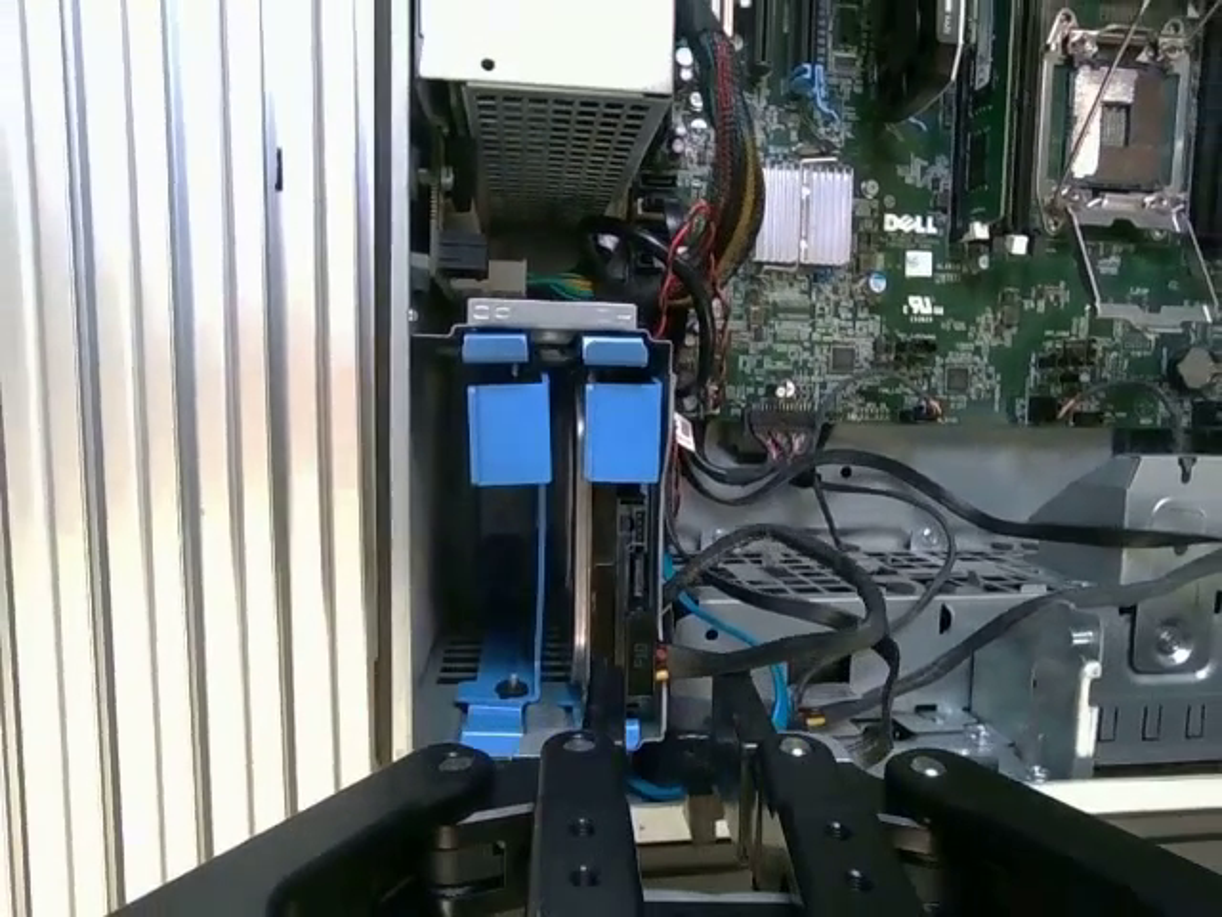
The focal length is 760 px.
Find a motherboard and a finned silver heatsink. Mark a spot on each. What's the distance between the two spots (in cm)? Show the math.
Motherboard: at (990, 211), depth ≈ 32.7 cm
Finned silver heatsink: at (808, 195), depth ≈ 33.3 cm
Gap in the image plane ≈ 7.8 cm
Depth gap = 33.3 − 32.7 = 0.6 cm
Total distance = √(gap in the image plane² + depth gap²) = √(7.8² + 0.6²) = 7.8 cm
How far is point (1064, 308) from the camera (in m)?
0.362
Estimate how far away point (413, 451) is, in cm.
18.7
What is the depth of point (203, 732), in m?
0.338
